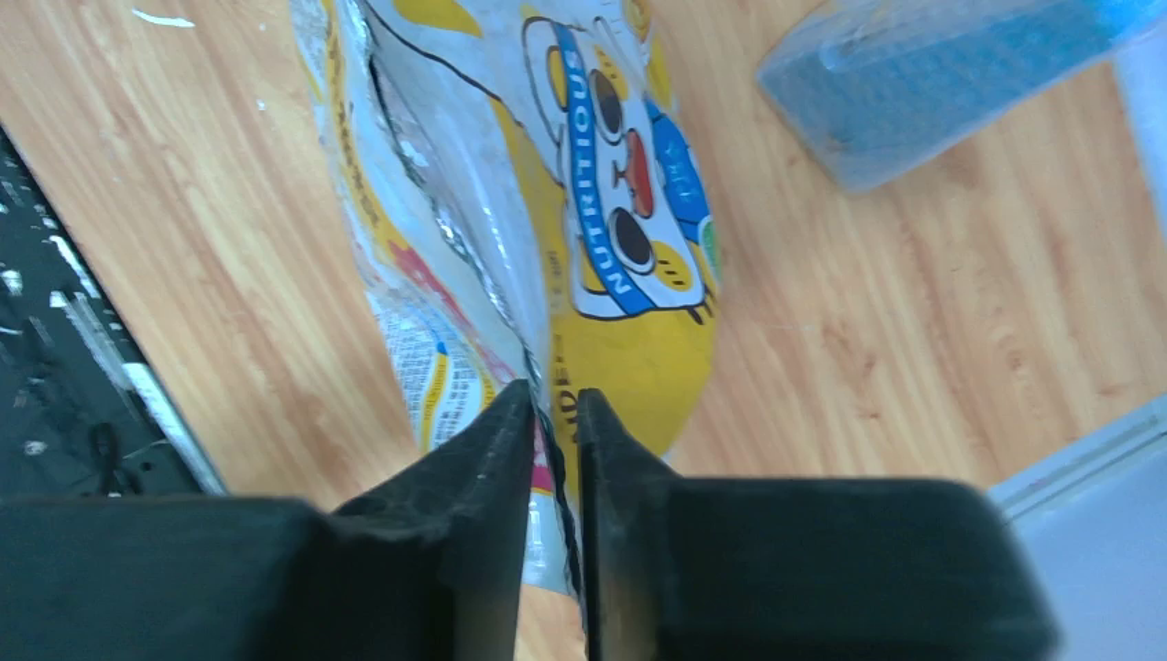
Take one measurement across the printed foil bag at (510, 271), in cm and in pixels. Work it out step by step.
Real size ≈ 15.4 cm
Edges: (374, 311), (710, 214)
Apparent size = √((710 - 374)² + (311 - 214)²) = 350 px
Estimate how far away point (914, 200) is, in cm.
43.1
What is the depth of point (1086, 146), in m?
0.445
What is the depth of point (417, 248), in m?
0.155
